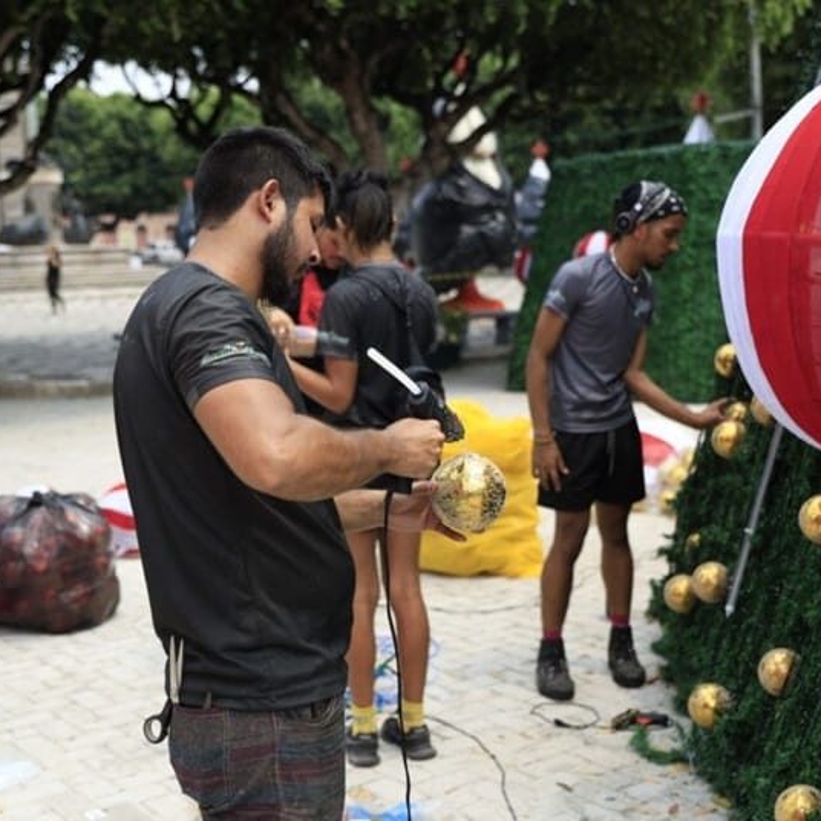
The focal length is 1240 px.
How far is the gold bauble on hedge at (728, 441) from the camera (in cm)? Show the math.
Opposite edges: (728, 419), (728, 458)
Actual span ≈ 14.0 cm
Span in pixels = 458 - 419 = 39 px
Distance = focal length · actual span / span in pixels = 1240 · 14.0 / 39 = 445.1 cm
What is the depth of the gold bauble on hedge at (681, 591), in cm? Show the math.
Opposite edges: (678, 573), (678, 614)
Actual span ≈ 16.0 cm
Span in pixels = 614 - 573 = 41 px
Distance = focal length · actual span / span in pixels = 1240 · 16.0 / 41 = 483.9 cm
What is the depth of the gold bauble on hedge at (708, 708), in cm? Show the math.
Opposite edges: (708, 682), (708, 728)
Actual span ≈ 15.2 cm
Span in pixels = 728 - 682 = 46 px
Distance = focal length · actual span / span in pixels = 1240 · 15.2 / 46 = 409.7 cm
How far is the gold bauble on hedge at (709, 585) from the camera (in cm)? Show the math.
Opposite edges: (709, 561), (709, 603)
Actual span ≈ 15.2 cm
Span in pixels = 603 - 561 = 42 px
Distance = focal length · actual span / span in pixels = 1240 · 15.2 / 42 = 448.8 cm
